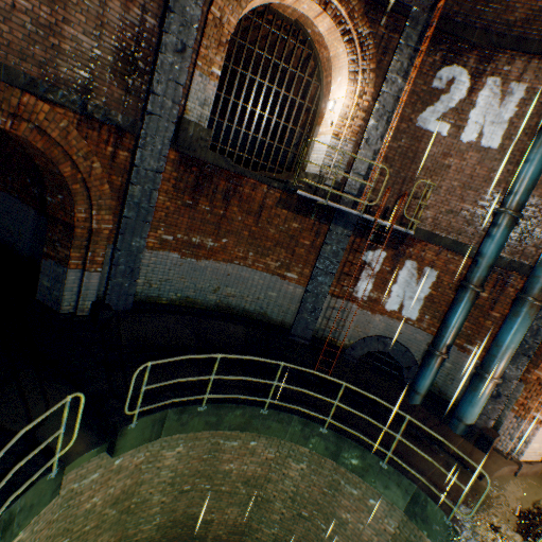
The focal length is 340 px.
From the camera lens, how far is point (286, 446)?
26.6 ft

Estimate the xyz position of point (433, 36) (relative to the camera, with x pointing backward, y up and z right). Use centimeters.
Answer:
(-900, 601, 420)

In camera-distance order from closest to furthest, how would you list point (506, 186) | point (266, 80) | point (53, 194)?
point (53, 194)
point (506, 186)
point (266, 80)

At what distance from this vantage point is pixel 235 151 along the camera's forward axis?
38.1 feet

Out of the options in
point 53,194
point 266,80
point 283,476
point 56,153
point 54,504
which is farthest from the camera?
point 266,80

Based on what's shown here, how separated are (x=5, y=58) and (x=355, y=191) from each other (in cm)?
776

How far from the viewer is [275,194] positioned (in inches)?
382

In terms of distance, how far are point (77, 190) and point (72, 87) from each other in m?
1.86

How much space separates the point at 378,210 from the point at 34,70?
760cm

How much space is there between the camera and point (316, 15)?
9025 millimetres

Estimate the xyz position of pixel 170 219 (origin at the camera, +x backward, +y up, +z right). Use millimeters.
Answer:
(-8786, 1289, -2543)

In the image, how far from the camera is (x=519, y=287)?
8.51 meters

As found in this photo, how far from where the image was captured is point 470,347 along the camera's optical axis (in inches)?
358

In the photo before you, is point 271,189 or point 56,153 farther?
point 271,189

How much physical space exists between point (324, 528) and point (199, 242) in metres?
8.01

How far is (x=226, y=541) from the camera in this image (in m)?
8.74

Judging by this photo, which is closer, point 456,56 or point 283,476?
point 283,476

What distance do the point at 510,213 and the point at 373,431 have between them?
6.26 metres

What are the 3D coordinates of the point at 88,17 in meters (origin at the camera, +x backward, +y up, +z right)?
(-6.32, 4.41, -3.18)

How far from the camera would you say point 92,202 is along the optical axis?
739 centimetres

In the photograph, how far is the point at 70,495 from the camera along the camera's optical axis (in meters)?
5.82

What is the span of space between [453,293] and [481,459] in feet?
14.0

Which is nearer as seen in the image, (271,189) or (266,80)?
(271,189)
